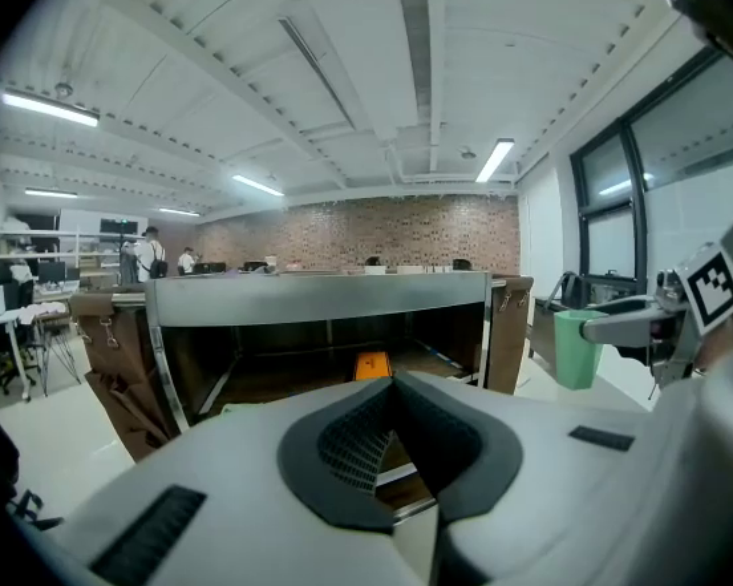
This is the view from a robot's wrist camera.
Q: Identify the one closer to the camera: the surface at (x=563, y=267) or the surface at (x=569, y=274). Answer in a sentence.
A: Of the surface at (x=563, y=267) and the surface at (x=569, y=274), the shallower in depth is the surface at (x=569, y=274).
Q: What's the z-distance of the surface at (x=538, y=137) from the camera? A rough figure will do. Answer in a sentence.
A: In camera coordinates, the surface at (x=538, y=137) has a depth of 1.8 meters.
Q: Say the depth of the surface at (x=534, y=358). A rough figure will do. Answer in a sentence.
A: The camera sees the surface at (x=534, y=358) at a depth of 1.9 meters.
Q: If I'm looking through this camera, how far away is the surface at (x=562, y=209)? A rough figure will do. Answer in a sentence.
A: From the lens, the surface at (x=562, y=209) is about 1.8 meters away.
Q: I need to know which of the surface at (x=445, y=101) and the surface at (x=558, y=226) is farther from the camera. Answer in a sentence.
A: As for the surface at (x=445, y=101) and the surface at (x=558, y=226), the farther away is the surface at (x=558, y=226).
